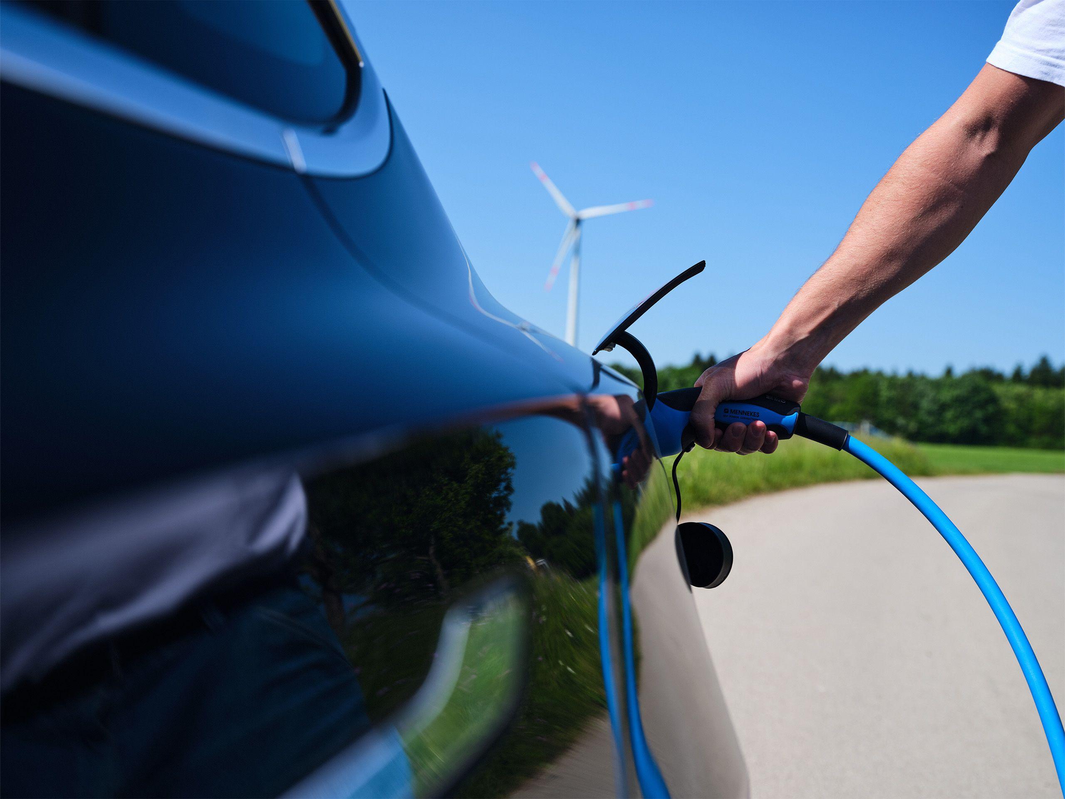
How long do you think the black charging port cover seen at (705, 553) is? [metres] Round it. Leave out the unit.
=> 0.06
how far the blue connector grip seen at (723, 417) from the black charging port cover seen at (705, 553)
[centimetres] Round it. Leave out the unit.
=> 16
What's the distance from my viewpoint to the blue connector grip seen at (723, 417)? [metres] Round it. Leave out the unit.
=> 0.95
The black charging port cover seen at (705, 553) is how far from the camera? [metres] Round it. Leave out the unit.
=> 0.85
